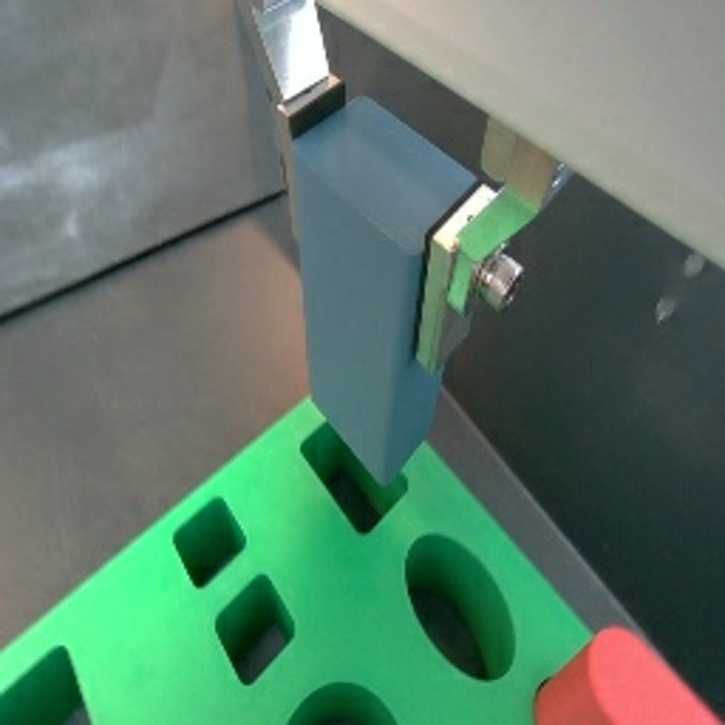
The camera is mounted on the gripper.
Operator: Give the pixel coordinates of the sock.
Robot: The camera can't see the sock from here.
